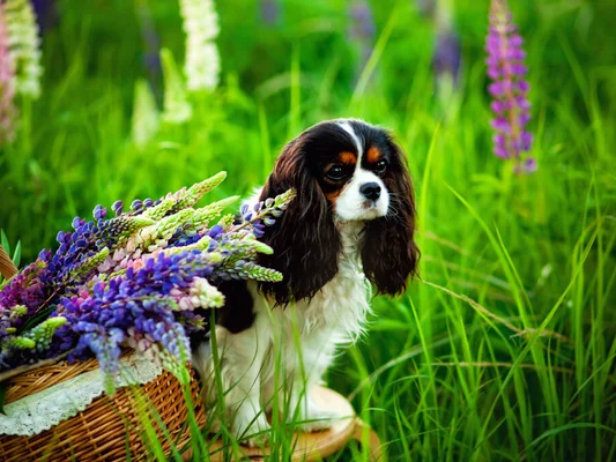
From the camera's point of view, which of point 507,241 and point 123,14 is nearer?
point 507,241

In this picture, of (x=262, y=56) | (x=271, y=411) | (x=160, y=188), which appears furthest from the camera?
(x=262, y=56)

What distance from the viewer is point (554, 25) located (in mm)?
5981

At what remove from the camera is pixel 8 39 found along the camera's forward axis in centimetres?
398

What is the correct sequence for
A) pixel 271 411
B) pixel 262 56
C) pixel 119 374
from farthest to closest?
pixel 262 56
pixel 271 411
pixel 119 374

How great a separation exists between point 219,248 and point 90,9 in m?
5.00

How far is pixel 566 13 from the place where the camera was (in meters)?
6.33

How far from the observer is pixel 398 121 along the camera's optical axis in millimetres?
4486

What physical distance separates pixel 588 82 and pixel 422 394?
13.2ft

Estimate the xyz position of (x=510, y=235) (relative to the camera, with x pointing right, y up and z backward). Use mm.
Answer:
(985, -20, -3643)

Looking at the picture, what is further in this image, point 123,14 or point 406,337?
point 123,14

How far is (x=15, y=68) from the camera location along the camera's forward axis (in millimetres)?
4110

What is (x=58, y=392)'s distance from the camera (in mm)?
1788

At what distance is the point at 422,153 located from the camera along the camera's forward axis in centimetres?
415

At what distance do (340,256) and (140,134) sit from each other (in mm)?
2329

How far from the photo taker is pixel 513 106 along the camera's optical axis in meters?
3.62

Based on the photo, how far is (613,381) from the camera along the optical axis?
2583mm

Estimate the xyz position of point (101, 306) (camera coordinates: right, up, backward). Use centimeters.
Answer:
(-50, -18, -181)

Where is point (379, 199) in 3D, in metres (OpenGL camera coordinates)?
(0.21, 0.09, -2.17)

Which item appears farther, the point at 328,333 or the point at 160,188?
the point at 160,188

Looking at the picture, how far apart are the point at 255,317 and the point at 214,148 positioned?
185cm

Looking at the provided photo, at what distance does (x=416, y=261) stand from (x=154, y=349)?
3.31ft

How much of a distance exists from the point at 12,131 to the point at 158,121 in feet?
2.67
